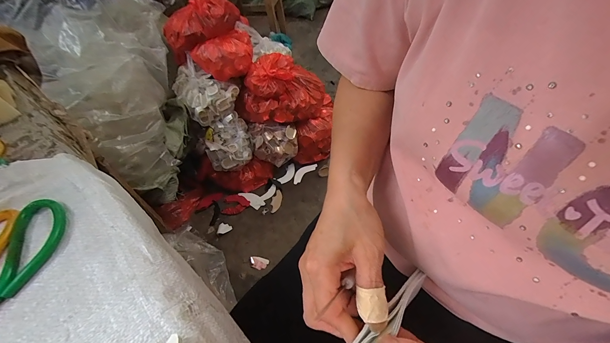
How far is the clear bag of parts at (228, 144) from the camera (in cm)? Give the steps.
Edges: (217, 120), (239, 168)
Real span ≈ 20.3 cm
Apparent span = sqrt((239 - 217)^2 + (168 - 120)^2) = 53 px
Focal length ≈ 270 px
Distance = focal length * real span / apparent span = 270 * 20.3 / 53 = 103.4 cm
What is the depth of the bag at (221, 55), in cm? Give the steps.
Edges: (193, 60), (250, 37)
Real span ≈ 22.3 cm
Apparent span = sqrt((250 - 193)^2 + (60 - 37)^2) = 61 px
Distance = focal length * real span / apparent span = 270 * 22.3 / 61 = 98.7 cm
